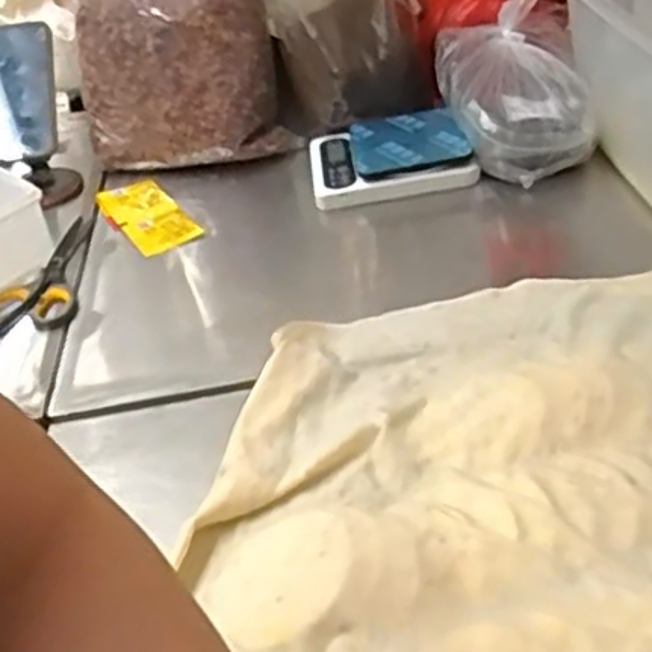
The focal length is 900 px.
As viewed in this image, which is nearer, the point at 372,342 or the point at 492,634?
the point at 492,634

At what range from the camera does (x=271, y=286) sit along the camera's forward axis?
1054 millimetres

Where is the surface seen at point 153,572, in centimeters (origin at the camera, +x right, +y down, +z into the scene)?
(-6.4, 9.1, 35.5)

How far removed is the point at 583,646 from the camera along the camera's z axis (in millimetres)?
498

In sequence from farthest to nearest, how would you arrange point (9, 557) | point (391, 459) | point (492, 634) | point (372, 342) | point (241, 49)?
point (241, 49), point (372, 342), point (391, 459), point (492, 634), point (9, 557)

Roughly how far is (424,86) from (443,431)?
0.52 metres

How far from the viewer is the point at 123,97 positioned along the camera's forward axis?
1018mm

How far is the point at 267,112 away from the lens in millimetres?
1051

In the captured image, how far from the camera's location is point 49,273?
91.9cm

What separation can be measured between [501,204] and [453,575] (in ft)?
1.62

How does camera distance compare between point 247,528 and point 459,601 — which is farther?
point 247,528

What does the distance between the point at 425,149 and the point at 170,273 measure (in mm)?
372

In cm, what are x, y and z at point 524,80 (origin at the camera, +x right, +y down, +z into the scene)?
(21.8, -27.0, 95.1)

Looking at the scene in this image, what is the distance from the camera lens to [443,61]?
1.01 m

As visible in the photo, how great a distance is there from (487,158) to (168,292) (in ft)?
1.45

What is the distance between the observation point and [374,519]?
0.59 metres

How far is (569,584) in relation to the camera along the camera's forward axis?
1.757 feet

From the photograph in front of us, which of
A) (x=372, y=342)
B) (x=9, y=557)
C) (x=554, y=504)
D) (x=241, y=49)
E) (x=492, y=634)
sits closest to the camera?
(x=9, y=557)

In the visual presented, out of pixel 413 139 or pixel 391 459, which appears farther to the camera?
pixel 413 139

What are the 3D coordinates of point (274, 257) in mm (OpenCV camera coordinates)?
(-58, -82, 1054)

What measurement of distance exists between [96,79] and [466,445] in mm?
643

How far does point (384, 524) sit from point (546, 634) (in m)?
0.12

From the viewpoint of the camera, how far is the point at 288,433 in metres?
0.69
